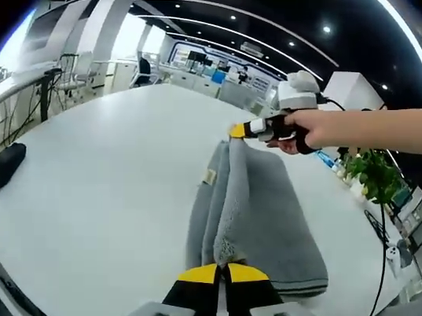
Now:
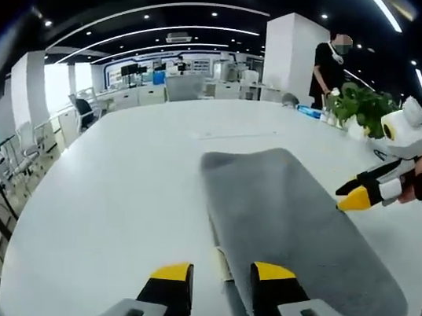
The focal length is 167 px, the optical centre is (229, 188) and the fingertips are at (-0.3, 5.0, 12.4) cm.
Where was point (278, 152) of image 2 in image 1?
[274, 156]
